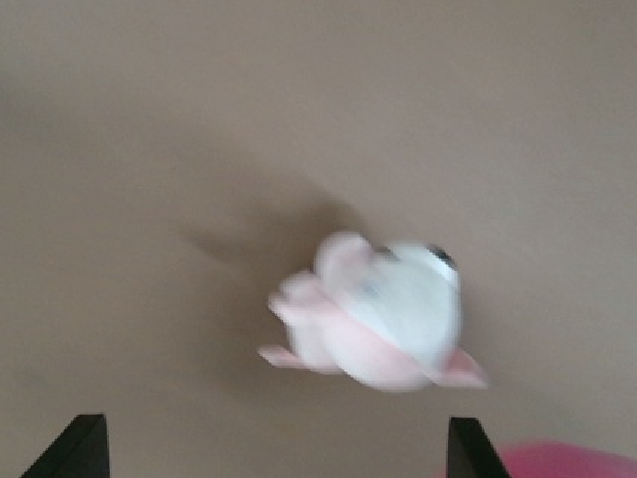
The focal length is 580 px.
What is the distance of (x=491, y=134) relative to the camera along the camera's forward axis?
53.2 cm

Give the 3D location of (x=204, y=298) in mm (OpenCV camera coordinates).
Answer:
(-104, 54, 525)

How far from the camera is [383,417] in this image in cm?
59.2

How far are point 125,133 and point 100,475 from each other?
1.222 feet

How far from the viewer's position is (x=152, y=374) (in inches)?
21.10

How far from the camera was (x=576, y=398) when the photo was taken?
628 millimetres

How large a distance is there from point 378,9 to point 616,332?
1.370ft

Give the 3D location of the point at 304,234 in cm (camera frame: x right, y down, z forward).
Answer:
(-1.3, -0.4, 52.6)

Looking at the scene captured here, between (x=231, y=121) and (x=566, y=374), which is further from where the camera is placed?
(x=566, y=374)

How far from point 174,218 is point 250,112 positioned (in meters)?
0.113

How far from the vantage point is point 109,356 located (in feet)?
1.718

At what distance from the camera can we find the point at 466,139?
0.529m

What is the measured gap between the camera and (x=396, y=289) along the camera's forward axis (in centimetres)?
39.6

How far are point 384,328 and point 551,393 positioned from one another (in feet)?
1.070

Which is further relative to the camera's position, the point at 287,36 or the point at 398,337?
the point at 287,36

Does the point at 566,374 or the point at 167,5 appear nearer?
the point at 167,5

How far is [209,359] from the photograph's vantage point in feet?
1.778

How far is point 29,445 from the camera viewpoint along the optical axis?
533 millimetres

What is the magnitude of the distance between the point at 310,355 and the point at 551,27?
36.2 cm

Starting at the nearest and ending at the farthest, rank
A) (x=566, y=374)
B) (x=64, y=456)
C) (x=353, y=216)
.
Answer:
(x=64, y=456)
(x=353, y=216)
(x=566, y=374)

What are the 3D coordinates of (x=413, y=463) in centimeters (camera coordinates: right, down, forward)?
(10.0, 23.8, 61.4)

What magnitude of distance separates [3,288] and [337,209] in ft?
0.976

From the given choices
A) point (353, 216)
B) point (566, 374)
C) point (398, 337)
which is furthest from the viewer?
point (566, 374)
